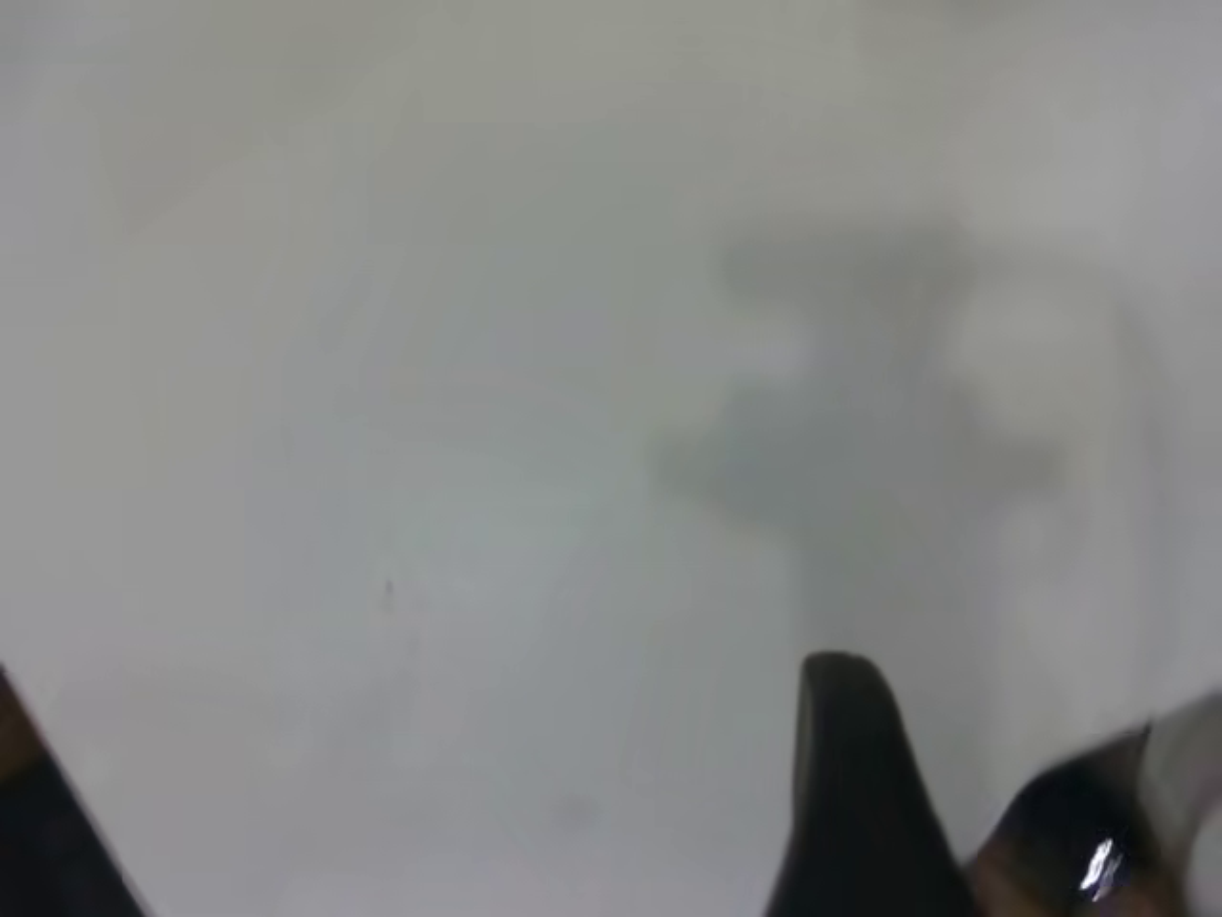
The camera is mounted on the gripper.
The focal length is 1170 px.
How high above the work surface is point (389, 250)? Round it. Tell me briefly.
It's 0 centimetres up.
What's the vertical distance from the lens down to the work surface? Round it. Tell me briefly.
The camera is at 51 centimetres.
